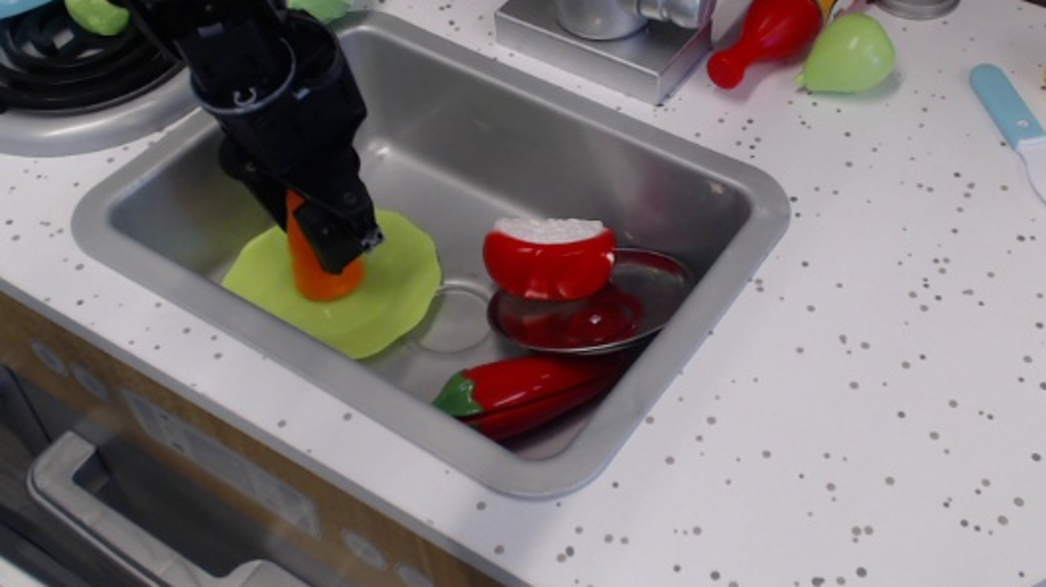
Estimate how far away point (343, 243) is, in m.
0.498
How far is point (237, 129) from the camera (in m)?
0.470
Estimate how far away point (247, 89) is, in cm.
44.4
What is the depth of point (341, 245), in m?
0.498
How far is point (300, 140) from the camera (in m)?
0.474
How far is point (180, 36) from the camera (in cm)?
41.6
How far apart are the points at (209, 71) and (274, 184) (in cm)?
10.3
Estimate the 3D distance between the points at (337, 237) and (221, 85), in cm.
8.4
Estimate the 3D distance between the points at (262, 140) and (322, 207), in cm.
4.0
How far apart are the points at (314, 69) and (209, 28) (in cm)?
5.0
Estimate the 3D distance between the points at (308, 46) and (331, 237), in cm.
8.1
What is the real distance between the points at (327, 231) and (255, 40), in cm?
9.2
